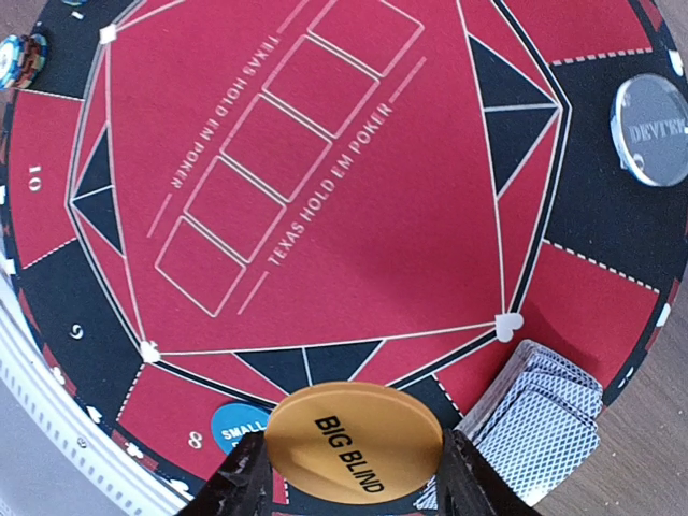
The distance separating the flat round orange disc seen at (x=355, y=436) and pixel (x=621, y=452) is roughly 0.222 metres.
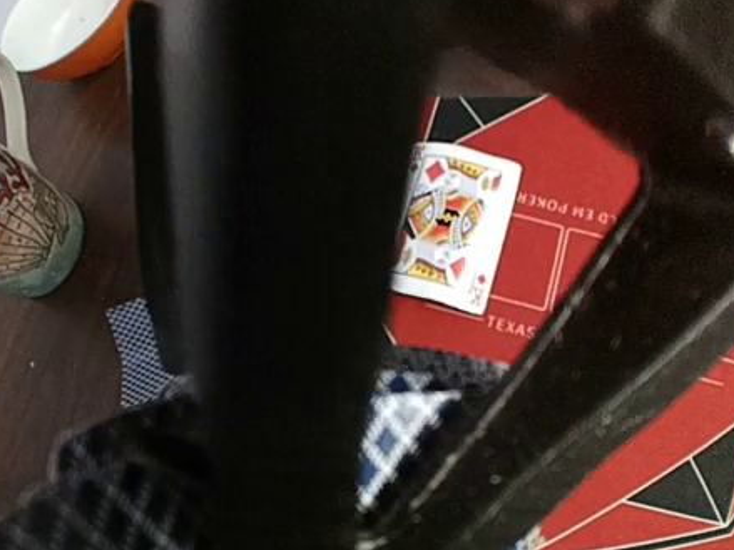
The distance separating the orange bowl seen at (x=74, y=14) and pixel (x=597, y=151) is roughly 0.390 metres.
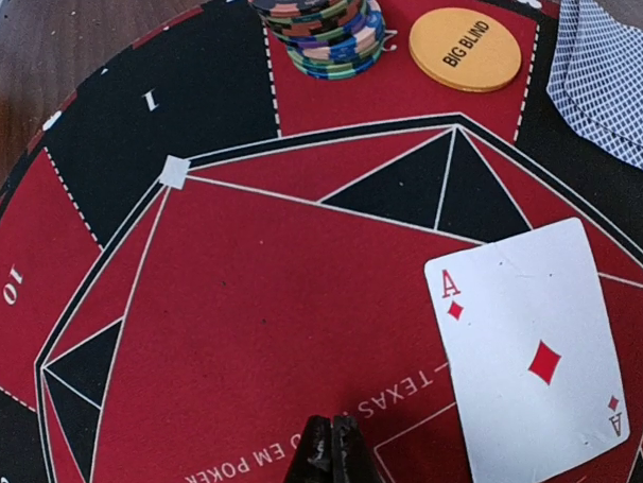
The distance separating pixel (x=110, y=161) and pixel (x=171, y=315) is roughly 0.079 metres.
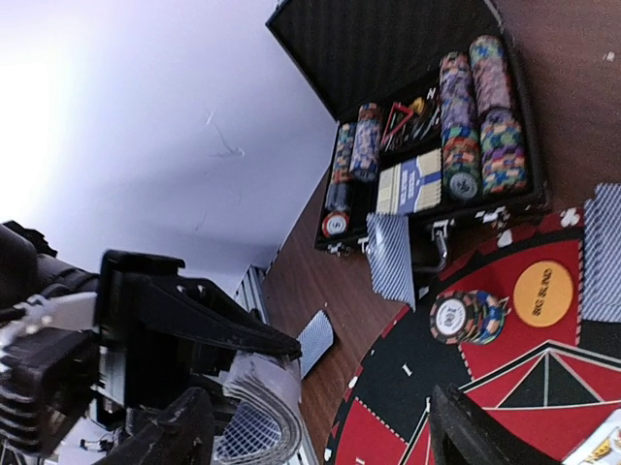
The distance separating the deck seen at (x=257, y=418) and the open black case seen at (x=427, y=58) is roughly 0.407 metres.
